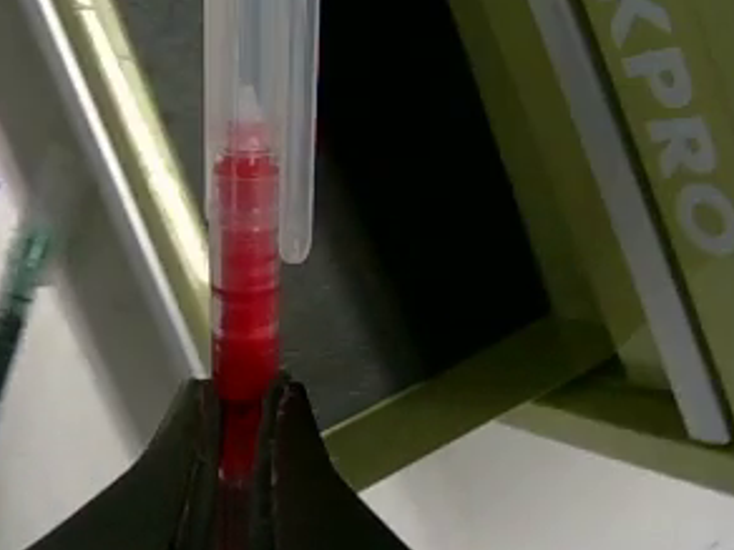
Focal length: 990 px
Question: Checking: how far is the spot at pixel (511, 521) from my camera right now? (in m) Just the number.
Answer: 0.401

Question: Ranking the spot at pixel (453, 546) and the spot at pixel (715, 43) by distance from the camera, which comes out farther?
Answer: spot at pixel (453, 546)

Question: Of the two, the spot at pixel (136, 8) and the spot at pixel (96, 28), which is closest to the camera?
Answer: spot at pixel (96, 28)

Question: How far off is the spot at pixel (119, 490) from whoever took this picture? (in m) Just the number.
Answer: 0.098

